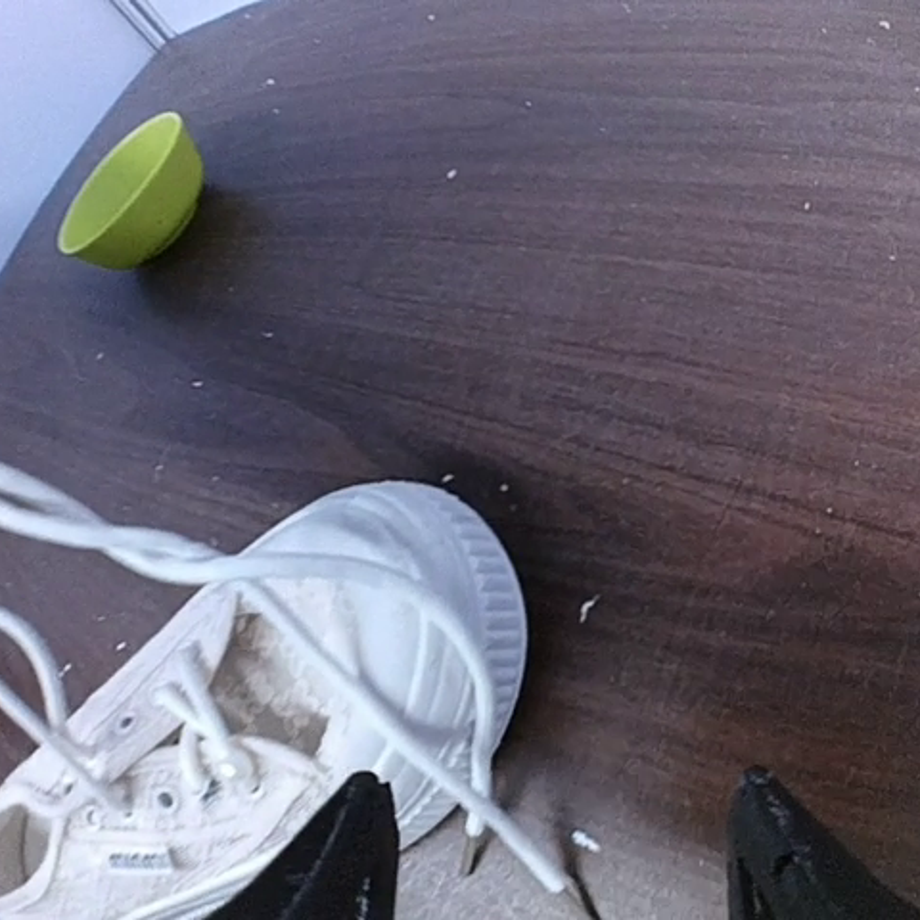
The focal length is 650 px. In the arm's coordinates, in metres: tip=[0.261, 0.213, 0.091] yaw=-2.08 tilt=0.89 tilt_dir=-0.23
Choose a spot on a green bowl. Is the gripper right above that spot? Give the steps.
Green bowl: pixel (137, 202)
Where the gripper would land: (655, 773)
Offset right in the image ≈ -0.253 m
Offset up in the image ≈ 0.269 m
Image right, in the arm's axes = (cos(yaw), sin(yaw)) = (cos(-2.08), sin(-2.08)) = (-0.487, -0.873)
Image up, in the arm's axes = (-sin(yaw), cos(yaw)) = (0.873, -0.487)
Move = offset right · image right + offset up · image up = -0.253 · (-0.487, -0.873) + 0.269 · (0.873, -0.487) = (0.358, 0.090) m
New position = tip + move = (0.261, 0.213) + (0.358, 0.090) = (0.619, 0.303) m
Distance to move = √(0.358² + 0.090²) = 0.369 m
Lined up (within 0.02 m)? 0.369 ≥ 0.02, so no
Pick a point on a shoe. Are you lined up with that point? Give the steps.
Shoe: pixel (344, 646)
Where the gripper would land: (655, 773)
Offset right in the image ≈ -0.067 m
Offset up in the image ≈ 0.032 m
Image right, in the arm's axes = (cos(yaw), sin(yaw)) = (cos(-2.08), sin(-2.08)) = (-0.487, -0.873)
Image up, in the arm's axes = (-sin(yaw), cos(yaw)) = (0.873, -0.487)
Move = offset right · image right + offset up · image up = -0.067 · (-0.487, -0.873) + 0.032 · (0.873, -0.487) = (0.061, 0.043) m
New position = tip + move = (0.261, 0.213) + (0.061, 0.043) = (0.322, 0.256) m
Distance to move = √(0.061² + 0.043²) = 0.075 m
Lined up (within 0.02 m)? 0.075 ≥ 0.02, so no
